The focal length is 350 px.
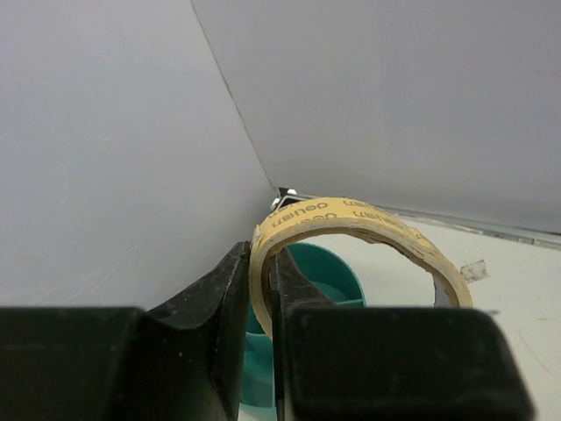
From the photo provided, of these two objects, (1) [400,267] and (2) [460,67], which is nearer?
(2) [460,67]

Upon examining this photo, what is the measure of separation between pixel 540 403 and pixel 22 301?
0.440m

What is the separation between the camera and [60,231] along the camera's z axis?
316 mm

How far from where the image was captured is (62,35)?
0.943 ft

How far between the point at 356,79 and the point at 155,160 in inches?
9.15

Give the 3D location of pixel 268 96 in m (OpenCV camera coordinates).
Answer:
(-0.007, -0.146, 0.426)

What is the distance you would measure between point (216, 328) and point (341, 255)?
36.4 cm

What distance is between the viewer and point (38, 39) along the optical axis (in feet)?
0.900

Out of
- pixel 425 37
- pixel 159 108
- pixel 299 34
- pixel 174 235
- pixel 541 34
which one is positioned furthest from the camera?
pixel 174 235

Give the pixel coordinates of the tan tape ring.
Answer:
(316, 212)

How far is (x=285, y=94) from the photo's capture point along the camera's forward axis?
41.1cm

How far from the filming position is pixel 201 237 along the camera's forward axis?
46.1 centimetres

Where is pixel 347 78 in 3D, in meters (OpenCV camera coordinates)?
(0.077, -0.141, 0.357)

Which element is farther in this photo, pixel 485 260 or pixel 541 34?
pixel 485 260

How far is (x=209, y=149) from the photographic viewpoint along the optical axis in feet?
1.449

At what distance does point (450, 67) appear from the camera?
30.1 cm

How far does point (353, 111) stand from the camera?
38.6cm

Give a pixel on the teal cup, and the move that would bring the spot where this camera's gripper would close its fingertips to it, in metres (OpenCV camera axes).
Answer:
(331, 273), offset (0.062, 0.042, 0.189)

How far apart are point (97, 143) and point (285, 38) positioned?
0.709 ft
